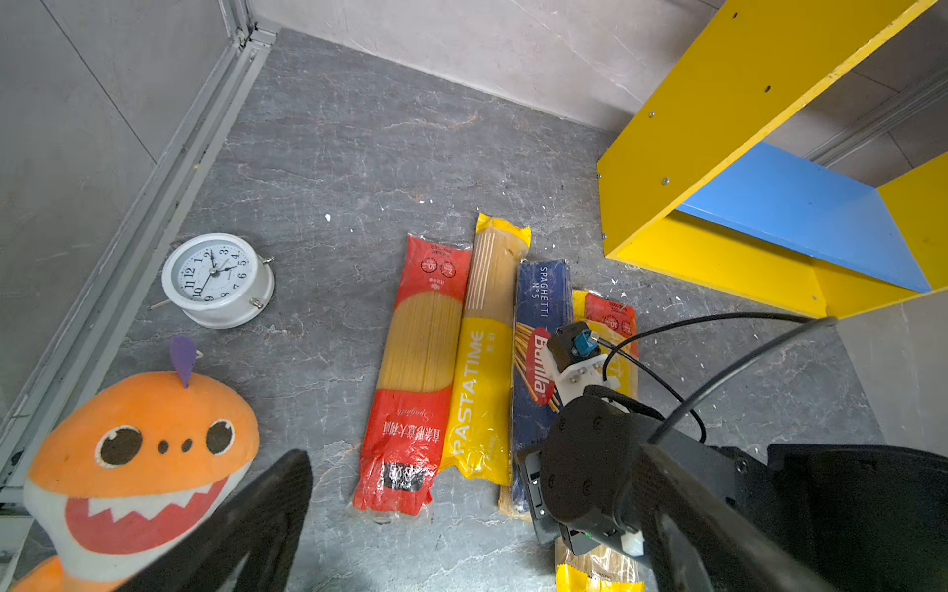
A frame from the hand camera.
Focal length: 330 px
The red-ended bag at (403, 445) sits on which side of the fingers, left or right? Left, I think.
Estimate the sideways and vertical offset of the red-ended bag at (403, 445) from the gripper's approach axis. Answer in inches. The sideways and vertical offset from the gripper's axis to the red-ended bag at (403, 445) is 2.6 in to the left and 7.6 in down.
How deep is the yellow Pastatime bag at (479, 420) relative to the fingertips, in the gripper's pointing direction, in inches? Close to 7.8 in.
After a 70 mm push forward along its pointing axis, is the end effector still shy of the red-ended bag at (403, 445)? yes
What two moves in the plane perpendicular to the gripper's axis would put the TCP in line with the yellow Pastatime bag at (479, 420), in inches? You'd move 0.4 in to the right and 8.0 in down.
